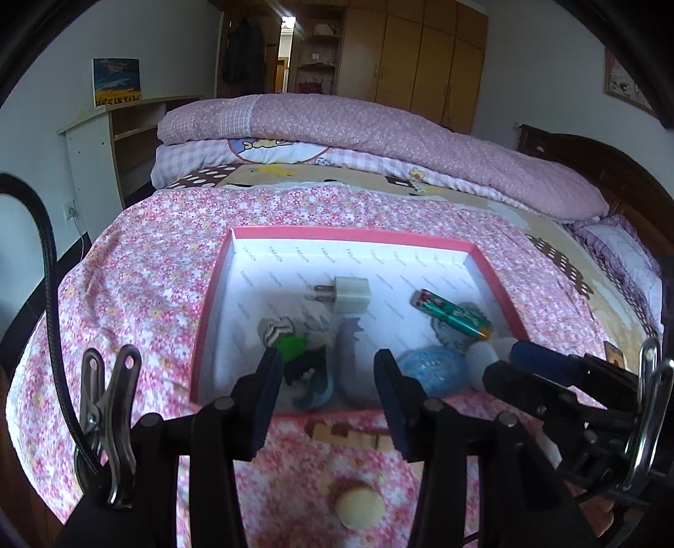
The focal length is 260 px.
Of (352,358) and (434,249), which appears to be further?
(434,249)

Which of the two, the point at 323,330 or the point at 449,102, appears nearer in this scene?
the point at 323,330

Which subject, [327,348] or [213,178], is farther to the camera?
[213,178]

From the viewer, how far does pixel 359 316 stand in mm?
220

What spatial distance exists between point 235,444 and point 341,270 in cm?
20.6

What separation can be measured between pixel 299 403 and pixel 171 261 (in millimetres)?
212

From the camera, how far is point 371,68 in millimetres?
1890

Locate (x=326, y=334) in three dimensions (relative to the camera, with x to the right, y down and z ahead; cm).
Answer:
(0.0, 3.5, 19.5)

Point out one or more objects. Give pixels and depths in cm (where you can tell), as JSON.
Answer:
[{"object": "lit doorway", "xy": [287, 40]}, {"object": "wardrobe", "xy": [426, 63]}, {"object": "pink box", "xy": [294, 269], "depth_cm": 24.7}]

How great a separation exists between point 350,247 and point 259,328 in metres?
0.127

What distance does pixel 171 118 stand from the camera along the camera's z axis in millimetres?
527

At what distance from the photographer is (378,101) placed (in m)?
2.127

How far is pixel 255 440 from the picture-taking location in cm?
6.9

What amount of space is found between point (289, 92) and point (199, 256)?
3.019m

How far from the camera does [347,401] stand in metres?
0.167

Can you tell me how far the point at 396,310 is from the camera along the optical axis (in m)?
0.230

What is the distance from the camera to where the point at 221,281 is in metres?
0.212

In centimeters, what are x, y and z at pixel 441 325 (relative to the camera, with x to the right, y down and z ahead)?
(10.4, 3.3, 21.7)
